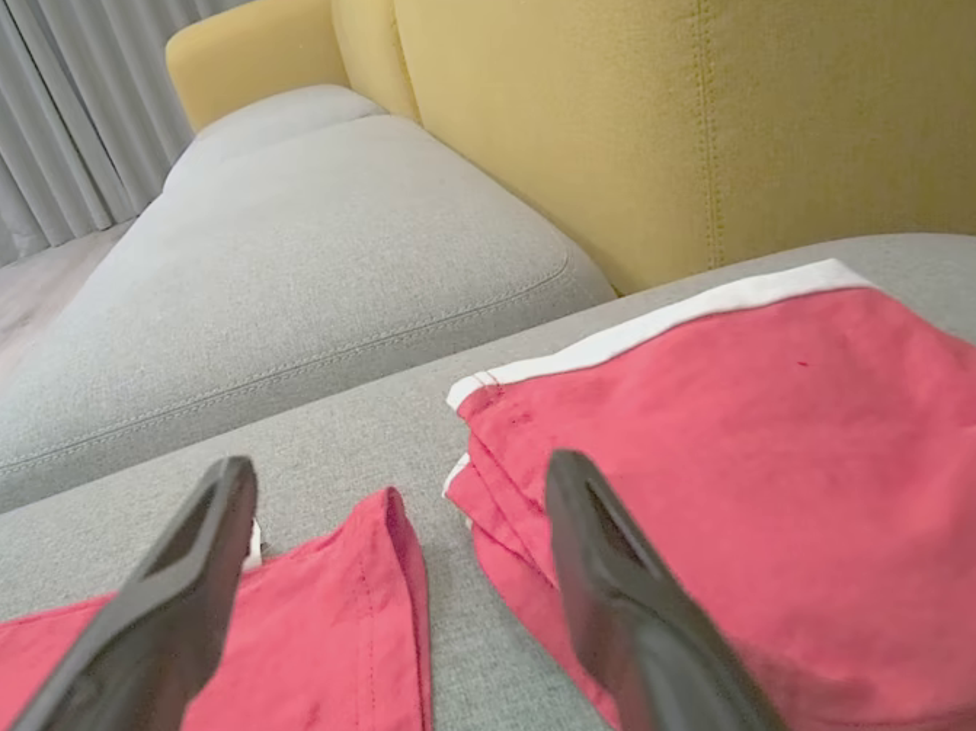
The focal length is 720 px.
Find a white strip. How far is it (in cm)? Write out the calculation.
Location: (826, 276)
Edge pixels: (451, 388), (850, 270)
Size in pixels = √((850 − 451)² + (388 − 270)²) = 416 px
True size ≈ 14.2 cm
Depth = focal length × true size ÷ size in pixels = 720 × 14.2 ÷ 416 = 24.6 cm
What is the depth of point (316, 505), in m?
0.280
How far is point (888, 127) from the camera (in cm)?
46.3
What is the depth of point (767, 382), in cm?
20.4
